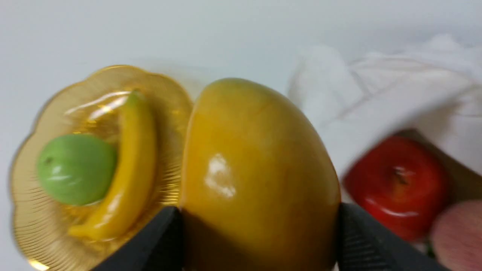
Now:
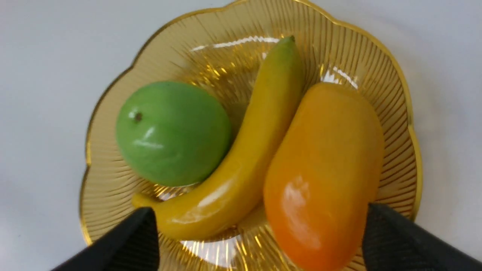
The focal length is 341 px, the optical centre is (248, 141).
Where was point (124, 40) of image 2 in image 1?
[25, 120]
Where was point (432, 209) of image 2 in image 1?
hidden
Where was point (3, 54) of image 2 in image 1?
out of view
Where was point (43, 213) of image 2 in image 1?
out of view
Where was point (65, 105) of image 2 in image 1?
out of view
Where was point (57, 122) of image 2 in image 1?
out of view
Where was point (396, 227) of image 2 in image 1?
on the gripper
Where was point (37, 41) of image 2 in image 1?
out of view
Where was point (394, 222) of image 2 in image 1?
on the gripper
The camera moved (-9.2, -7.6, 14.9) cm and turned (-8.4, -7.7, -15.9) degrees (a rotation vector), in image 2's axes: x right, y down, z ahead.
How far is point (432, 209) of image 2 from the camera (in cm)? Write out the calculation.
Match in image 1: hidden, so can't triangulate
Depth by eye ≈ 24.0 cm
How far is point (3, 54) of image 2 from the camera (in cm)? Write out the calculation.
Match in image 1: out of view, so can't triangulate
Depth by eye ≈ 48.0 cm
